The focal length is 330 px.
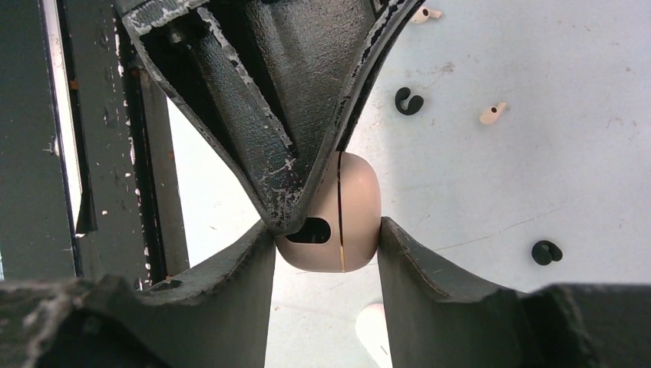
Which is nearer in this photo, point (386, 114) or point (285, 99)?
point (285, 99)

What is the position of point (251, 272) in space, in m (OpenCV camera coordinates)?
(-0.022, 0.025, 0.094)

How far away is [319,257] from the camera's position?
0.133m

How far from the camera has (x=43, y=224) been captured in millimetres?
284

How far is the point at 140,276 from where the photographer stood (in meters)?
0.290

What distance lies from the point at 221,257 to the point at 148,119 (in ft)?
0.843

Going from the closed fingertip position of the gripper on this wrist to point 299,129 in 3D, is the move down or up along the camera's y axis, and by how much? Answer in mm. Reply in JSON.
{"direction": "up", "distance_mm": 34}

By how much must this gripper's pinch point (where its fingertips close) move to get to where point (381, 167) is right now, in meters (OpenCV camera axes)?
(0.050, -0.034, 0.162)

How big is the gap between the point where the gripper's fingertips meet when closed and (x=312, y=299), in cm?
17.8

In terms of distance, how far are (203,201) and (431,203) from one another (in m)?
0.212

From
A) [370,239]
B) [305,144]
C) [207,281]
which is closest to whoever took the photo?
[207,281]

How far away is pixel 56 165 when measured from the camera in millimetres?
286

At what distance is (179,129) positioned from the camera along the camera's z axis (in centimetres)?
29.9

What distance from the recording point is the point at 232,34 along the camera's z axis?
8.5cm

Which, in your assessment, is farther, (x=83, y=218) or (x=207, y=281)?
(x=83, y=218)

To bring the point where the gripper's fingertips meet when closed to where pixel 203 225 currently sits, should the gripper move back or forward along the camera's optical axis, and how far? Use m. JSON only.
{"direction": "forward", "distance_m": 0.149}

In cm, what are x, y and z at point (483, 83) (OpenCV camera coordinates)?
(15.1, -9.9, 32.1)

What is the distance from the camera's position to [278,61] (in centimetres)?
9.1

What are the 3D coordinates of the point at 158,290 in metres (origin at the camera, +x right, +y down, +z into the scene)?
(-0.038, 0.024, 0.073)

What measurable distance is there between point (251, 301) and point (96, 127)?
0.929 ft

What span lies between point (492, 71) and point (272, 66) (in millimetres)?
300

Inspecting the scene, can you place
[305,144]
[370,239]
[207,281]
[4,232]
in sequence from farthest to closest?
[4,232], [370,239], [305,144], [207,281]

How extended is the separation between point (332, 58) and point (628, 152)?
388 millimetres

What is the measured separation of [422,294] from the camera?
7.3 cm

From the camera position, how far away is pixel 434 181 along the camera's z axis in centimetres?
31.5

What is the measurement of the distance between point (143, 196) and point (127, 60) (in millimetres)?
125

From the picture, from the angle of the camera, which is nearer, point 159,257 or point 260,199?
point 260,199
